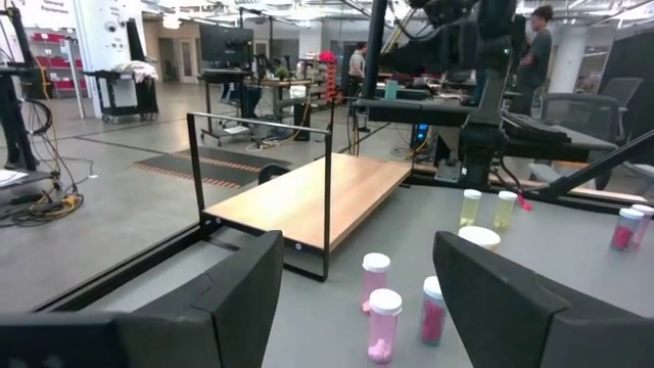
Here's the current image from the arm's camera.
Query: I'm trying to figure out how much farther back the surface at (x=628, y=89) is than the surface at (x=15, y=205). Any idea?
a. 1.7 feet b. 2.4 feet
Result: a
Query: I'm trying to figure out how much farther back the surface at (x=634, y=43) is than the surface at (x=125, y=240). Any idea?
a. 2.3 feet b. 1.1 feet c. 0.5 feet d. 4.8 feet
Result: d
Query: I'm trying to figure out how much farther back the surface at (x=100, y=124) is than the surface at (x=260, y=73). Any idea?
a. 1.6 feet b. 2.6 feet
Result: b
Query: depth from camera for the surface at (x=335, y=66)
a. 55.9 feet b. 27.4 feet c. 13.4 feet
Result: c
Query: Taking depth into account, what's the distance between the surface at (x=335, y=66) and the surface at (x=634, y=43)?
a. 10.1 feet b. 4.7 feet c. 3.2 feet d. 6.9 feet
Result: a
